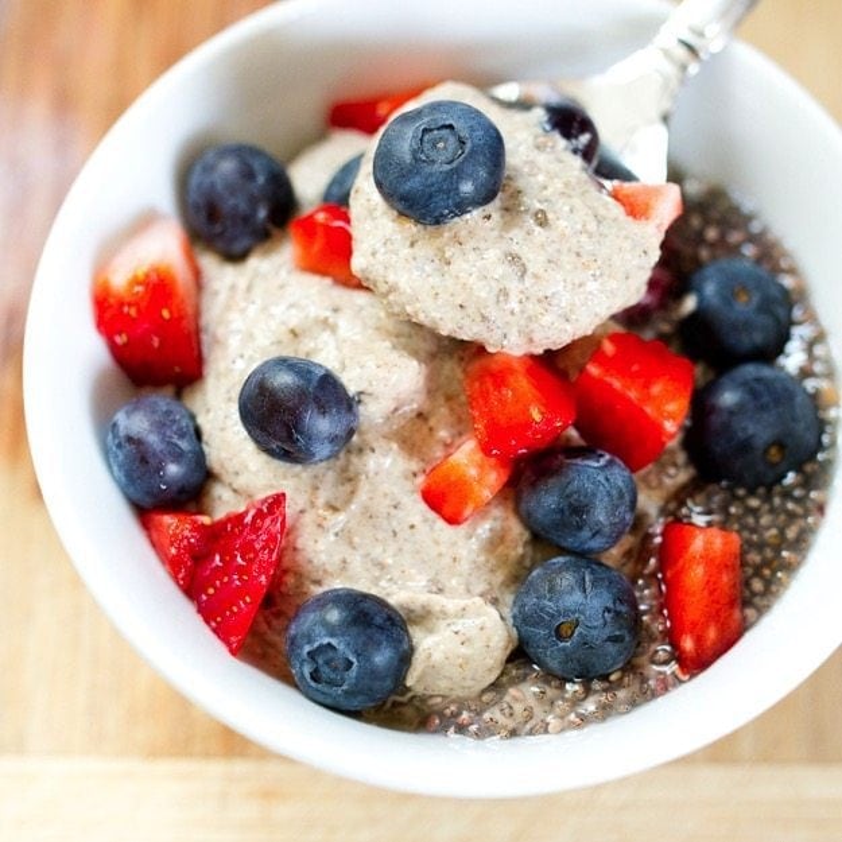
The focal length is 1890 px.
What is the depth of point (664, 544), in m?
0.227
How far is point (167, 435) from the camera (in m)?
0.220
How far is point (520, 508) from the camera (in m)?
0.222
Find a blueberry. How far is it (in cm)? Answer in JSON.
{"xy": [752, 426], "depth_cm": 22.7}
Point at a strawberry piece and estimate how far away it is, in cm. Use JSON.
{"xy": [151, 306], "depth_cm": 22.6}
